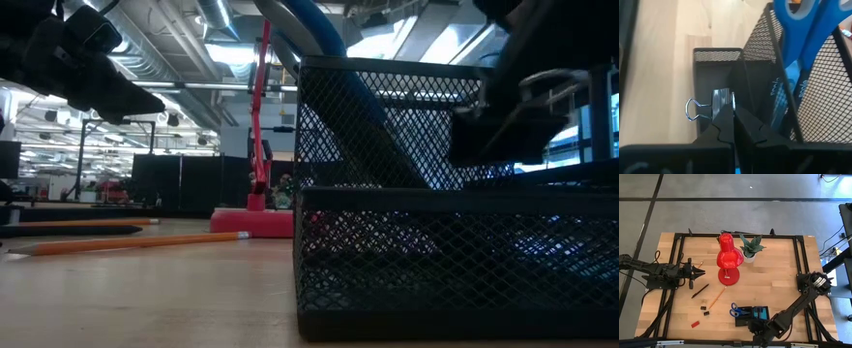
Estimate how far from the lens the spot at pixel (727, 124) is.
Approx. 7.5 centimetres.
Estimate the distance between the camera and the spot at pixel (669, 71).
Approx. 18.0 centimetres.
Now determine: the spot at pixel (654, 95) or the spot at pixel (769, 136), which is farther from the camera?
The spot at pixel (654, 95).
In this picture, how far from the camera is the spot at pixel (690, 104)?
Approx. 17.4 centimetres.
